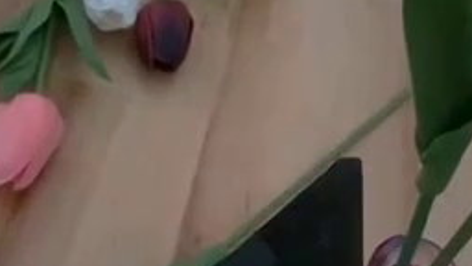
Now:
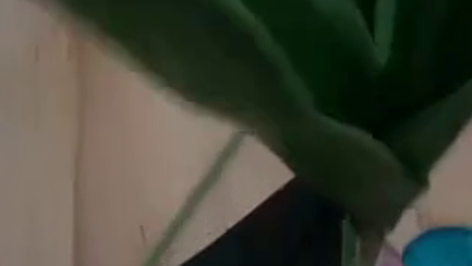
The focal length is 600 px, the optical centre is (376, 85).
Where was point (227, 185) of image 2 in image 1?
hidden
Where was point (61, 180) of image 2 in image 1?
[193, 134]
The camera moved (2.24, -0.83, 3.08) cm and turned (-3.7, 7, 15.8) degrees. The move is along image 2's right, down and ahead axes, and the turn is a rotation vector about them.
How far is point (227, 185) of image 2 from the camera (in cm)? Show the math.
In image 1: hidden, so can't triangulate
Depth ≈ 33.6 cm
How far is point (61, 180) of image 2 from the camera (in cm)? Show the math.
In image 1: (193, 134)
Lens distortion: small
Corrected for the turn = (193, 134) rotated by (3.7, -7, -15.8) degrees = (128, 157)
Disparity in x = 128 − 61 = 67 px
Pixels from centre = 128 − 376 = -248 px
Depth = (focal length × move right − pixels from centre × move ahead) / disparity = (600 × 2.24 − (-248) × 3.08) / 67 = (1344 − (-763.84)) / 67 = 2107.84 / 67 = 31.5 cm
